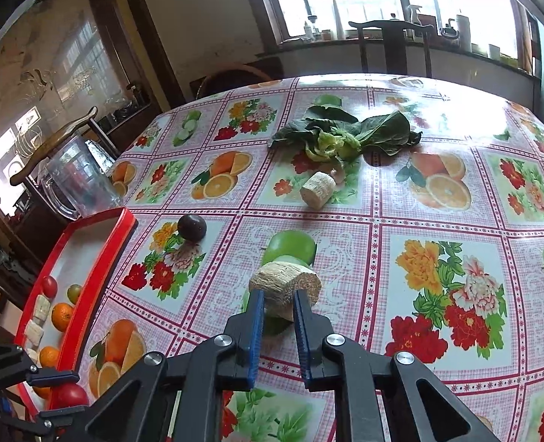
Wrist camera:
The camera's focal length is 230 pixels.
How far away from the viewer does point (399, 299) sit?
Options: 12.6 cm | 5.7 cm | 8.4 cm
12.6 cm
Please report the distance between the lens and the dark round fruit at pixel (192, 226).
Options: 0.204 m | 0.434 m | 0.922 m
0.204 m
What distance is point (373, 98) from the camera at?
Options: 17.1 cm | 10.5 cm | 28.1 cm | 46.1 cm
28.1 cm
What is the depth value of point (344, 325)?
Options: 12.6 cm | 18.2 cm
12.6 cm
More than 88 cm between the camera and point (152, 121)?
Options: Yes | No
No
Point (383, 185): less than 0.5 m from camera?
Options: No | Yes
Yes
